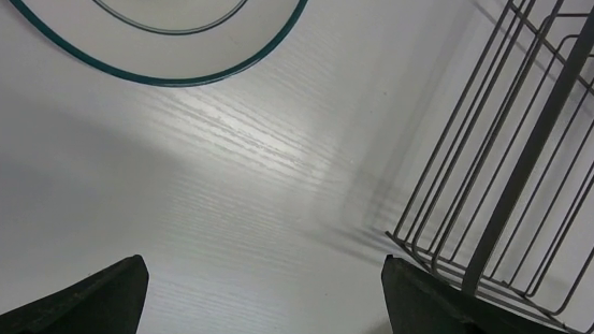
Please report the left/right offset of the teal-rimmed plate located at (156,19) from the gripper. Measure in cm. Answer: 6.1 cm to the left
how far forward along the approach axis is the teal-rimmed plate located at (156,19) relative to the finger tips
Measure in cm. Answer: 15.0 cm
